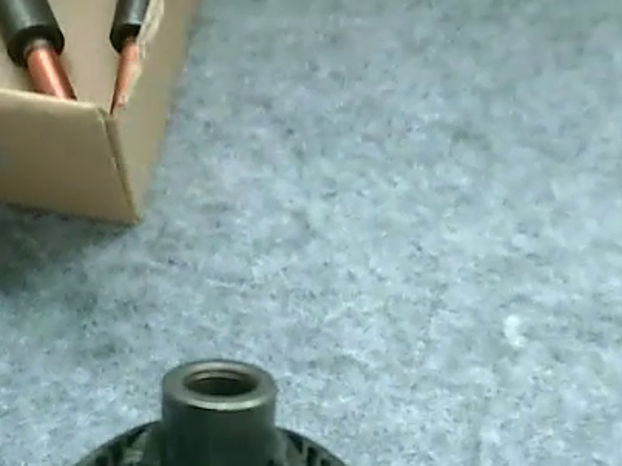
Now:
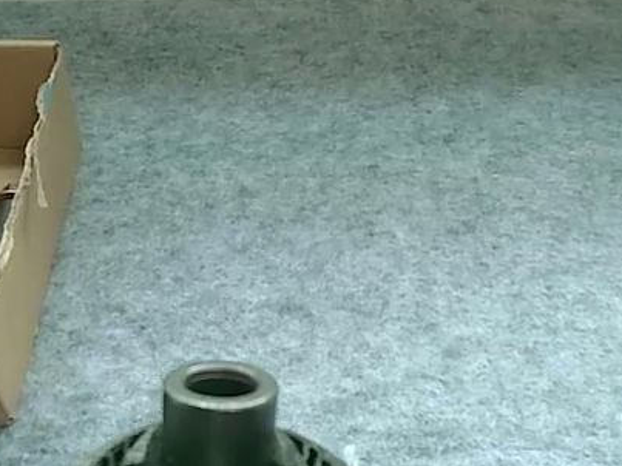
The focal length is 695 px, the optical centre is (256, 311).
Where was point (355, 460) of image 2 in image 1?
[517, 335]
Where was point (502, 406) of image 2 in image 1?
out of view
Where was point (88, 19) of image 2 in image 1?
out of view
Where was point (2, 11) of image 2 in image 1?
out of view
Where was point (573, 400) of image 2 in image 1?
out of view
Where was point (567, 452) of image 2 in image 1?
out of view
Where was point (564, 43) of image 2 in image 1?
out of view
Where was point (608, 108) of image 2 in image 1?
out of view
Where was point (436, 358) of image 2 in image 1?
out of view
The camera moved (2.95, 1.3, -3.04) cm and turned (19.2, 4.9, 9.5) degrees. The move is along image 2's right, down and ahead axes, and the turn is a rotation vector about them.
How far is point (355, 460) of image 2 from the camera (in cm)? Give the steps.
Same point in image 1: (517, 335)
Lens distortion: small
Corrected for the turn = (517, 335) rotated by (-19.2, -4.9, -9.5) degrees = (484, 533)
Parallax in x = 484 - 355 = 129 px
Pixels from centre = 484 - 256 = 228 px
Depth = (focal length * move right - pixels from centre * move ahead) / parallax = (695 * 2.95 - 228 * (-3.04)) / 129 = (2050.25 - (-693.12)) / 129 = 2743.37 / 129 = 21.3 cm
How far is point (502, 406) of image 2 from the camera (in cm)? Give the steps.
Same point in image 1: out of view, so can't triangulate
Estimated depth ≈ 23.1 cm
